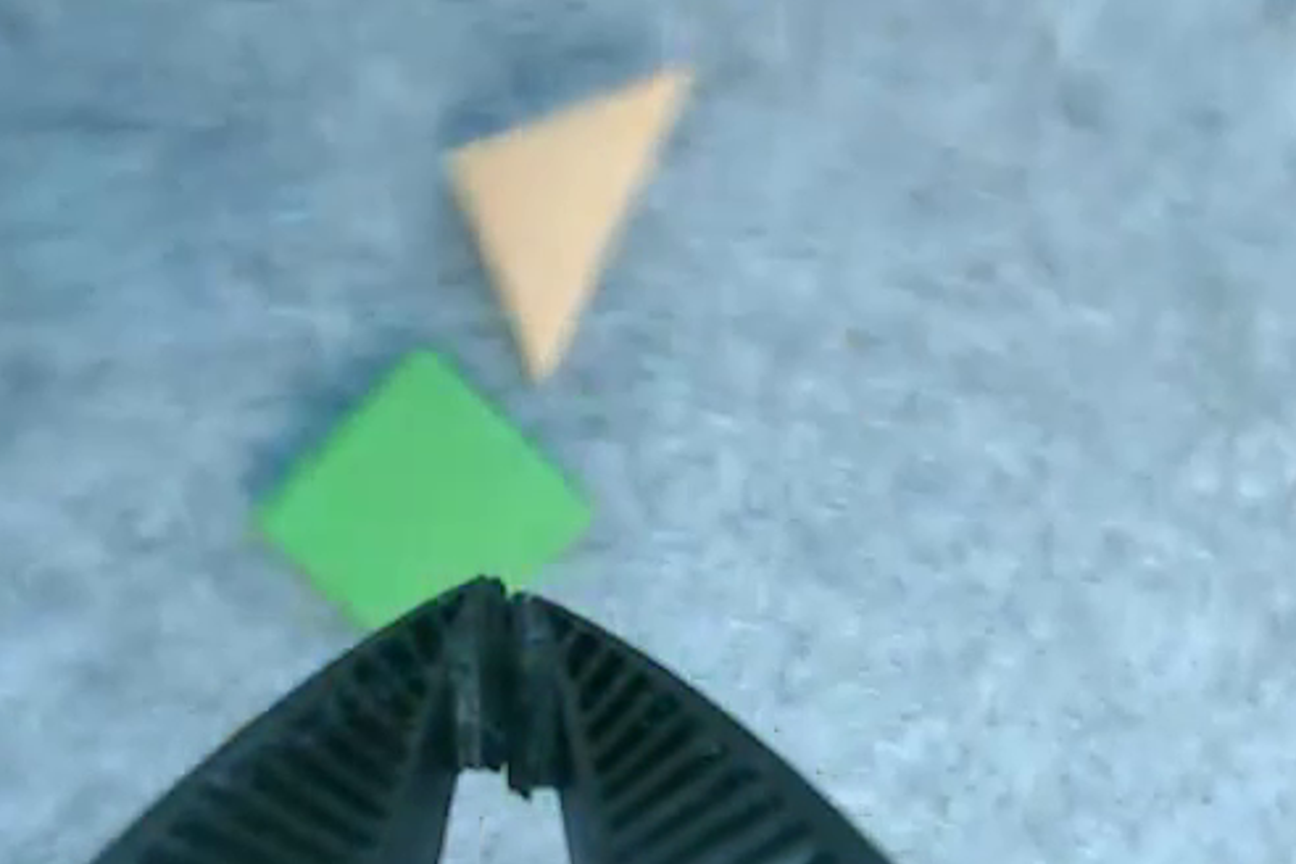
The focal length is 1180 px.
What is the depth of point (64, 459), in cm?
16.6
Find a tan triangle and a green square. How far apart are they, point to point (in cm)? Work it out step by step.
Tan triangle: at (549, 185), depth ≈ 15.7 cm
Green square: at (425, 493), depth ≈ 16.5 cm
Offset in the image plane ≈ 4.5 cm
Depth offset = 16.5 - 15.7 = 0.8 cm
Total distance = √(offset in the image plane² + depth offset²) = √(4.5² + 0.8²) = 4.6 cm
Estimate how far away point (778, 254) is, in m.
0.173
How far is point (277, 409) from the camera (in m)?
0.169
